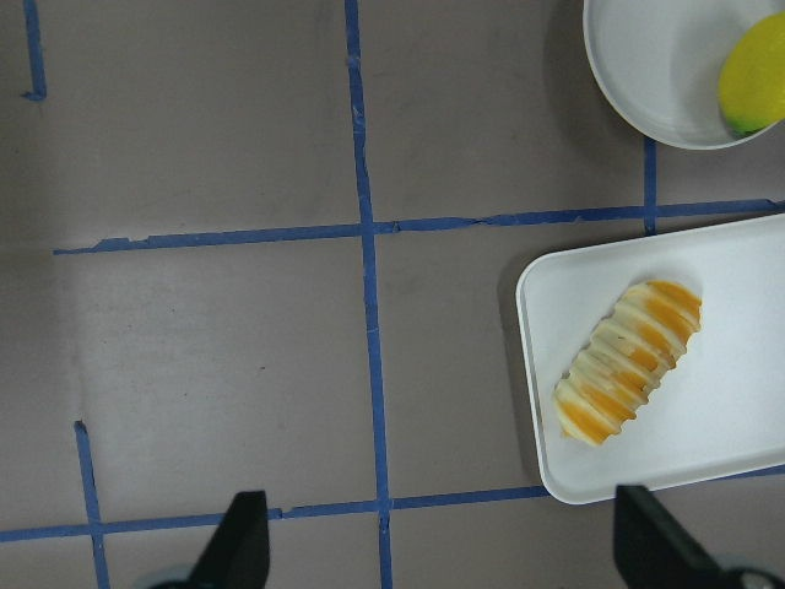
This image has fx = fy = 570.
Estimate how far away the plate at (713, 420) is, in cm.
50.8
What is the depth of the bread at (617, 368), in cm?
44.8
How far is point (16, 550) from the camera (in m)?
0.48
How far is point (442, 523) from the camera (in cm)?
49.9
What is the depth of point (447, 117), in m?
0.46
